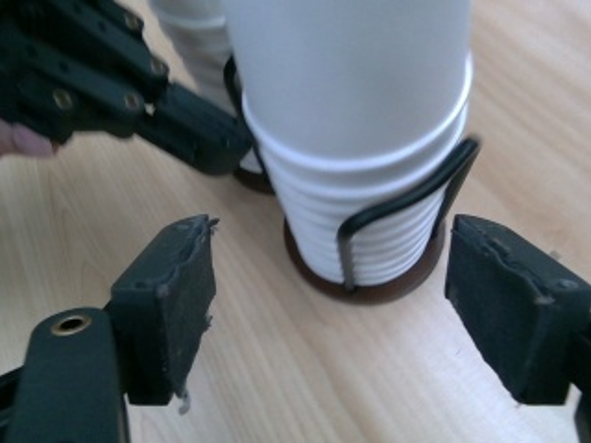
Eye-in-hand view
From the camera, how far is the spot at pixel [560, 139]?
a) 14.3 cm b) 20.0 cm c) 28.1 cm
c)
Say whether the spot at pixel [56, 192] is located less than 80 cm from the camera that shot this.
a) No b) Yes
b)
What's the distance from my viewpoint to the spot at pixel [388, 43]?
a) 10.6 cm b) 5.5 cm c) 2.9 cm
a)
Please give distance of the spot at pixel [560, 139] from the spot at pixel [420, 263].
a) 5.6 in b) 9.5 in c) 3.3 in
a)
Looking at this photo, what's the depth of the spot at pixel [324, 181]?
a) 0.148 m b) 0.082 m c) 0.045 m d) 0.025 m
a)
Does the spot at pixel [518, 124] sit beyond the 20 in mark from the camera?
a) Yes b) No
b)
